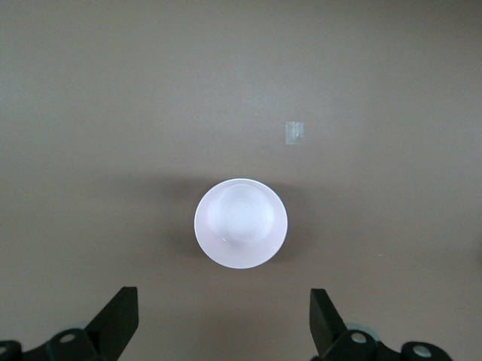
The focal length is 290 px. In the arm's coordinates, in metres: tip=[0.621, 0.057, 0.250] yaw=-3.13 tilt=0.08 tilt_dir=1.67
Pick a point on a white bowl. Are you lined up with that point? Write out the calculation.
White bowl: at (239, 218)
Spot straight below the gripper: (234, 198)
Offset right in the picture ~ 0.007 m
Offset up in the picture ~ -0.030 m
Picture right, in the arm's axes = (cos(yaw), sin(yaw)) = (cos(-3.13), sin(-3.13)) = (-1.000, -0.012)
Picture up, in the arm's axes = (-sin(yaw), cos(yaw)) = (0.012, -1.000)
Move = offset right * picture right + offset up * picture up = 0.007 * (-1.000, -0.012) + (-0.030) * (0.012, -1.000) = (-0.007, 0.030) m
Goal = tip + move = (0.621, 0.057) + (-0.007, 0.030) = (0.614, 0.087) m
Distance to move = sqrt((-0.007)**2 + 0.030**2) = 0.031 m
Lined up (within 0.02 m)? 0.031 >= 0.02, so no
